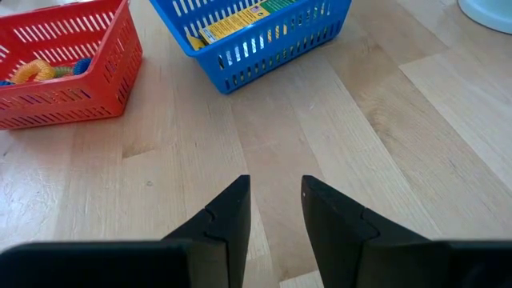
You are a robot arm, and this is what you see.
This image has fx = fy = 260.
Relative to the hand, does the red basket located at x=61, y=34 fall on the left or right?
Should be left.
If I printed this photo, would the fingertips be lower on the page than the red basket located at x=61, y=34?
Yes.
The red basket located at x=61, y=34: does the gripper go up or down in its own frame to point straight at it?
You'd move up.
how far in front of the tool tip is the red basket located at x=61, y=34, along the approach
About 18.8 centimetres along the axis.
